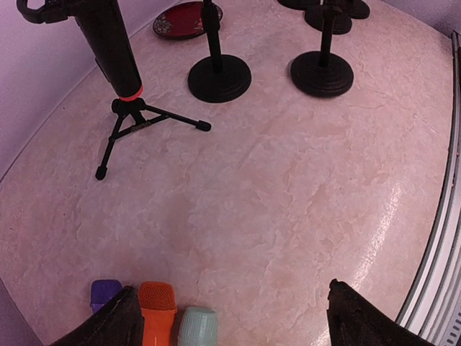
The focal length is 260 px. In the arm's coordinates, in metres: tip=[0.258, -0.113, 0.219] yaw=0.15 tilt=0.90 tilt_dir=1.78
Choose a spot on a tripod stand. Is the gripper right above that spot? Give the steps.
Tripod stand: at (124, 108)
Where the gripper would land: (247, 290)
Gap right in the picture ≈ -0.158 m
Gap up in the picture ≈ 0.228 m
Picture right, in the arm's axes = (cos(yaw), sin(yaw)) = (cos(0.15), sin(0.15)) = (0.989, 0.149)
Picture up, in the arm's axes = (-sin(yaw), cos(yaw)) = (-0.149, 0.989)
Move = gap right × picture right + gap up × picture up = -0.158 × (0.989, 0.149) + 0.228 × (-0.149, 0.989) = (-0.190, 0.202) m
Goal = tip + move = (0.258, -0.113) + (-0.190, 0.202) = (0.068, 0.089) m
Length of the move = √((-0.190)² + 0.202²) = 0.277 m
Lined up (within 0.02 m)? 0.277 ≥ 0.02, so no
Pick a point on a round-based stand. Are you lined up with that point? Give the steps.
Round-based stand: at (213, 88)
Where the gripper would land: (247, 290)
Gap right in the picture ≈ -0.041 m
Gap up in the picture ≈ 0.300 m
Picture right, in the arm's axes = (cos(yaw), sin(yaw)) = (cos(0.15), sin(0.15)) = (0.989, 0.149)
Picture up, in the arm's axes = (-sin(yaw), cos(yaw)) = (-0.149, 0.989)
Move = gap right × picture right + gap up × picture up = -0.041 × (0.989, 0.149) + 0.300 × (-0.149, 0.989) = (-0.085, 0.291) m
Goal = tip + move = (0.258, -0.113) + (-0.085, 0.291) = (0.173, 0.178) m
Length of the move = √((-0.085)² + 0.291²) = 0.303 m
Lined up (within 0.02 m)? 0.303 ≥ 0.02, so no
